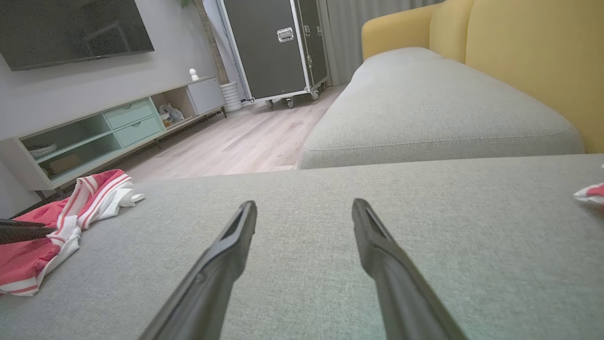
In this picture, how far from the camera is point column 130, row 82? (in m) It's roughly 2.271 m from the lens.
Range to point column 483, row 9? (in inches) Depth: 38.6 in.
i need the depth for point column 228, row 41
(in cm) I'd estimate 353.2 cm.
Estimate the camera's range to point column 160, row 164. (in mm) Roughly 1853 mm from the viewpoint.
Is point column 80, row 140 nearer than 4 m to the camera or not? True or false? True.
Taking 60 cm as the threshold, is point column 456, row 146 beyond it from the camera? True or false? False.
